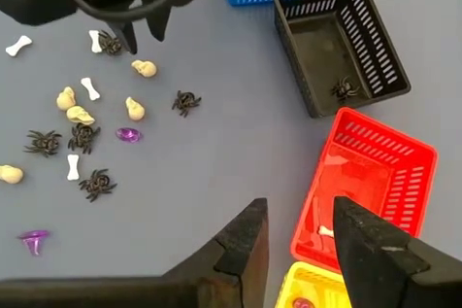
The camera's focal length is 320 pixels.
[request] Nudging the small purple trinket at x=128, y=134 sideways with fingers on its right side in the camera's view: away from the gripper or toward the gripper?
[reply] away from the gripper
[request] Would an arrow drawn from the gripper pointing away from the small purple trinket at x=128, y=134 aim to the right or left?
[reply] right
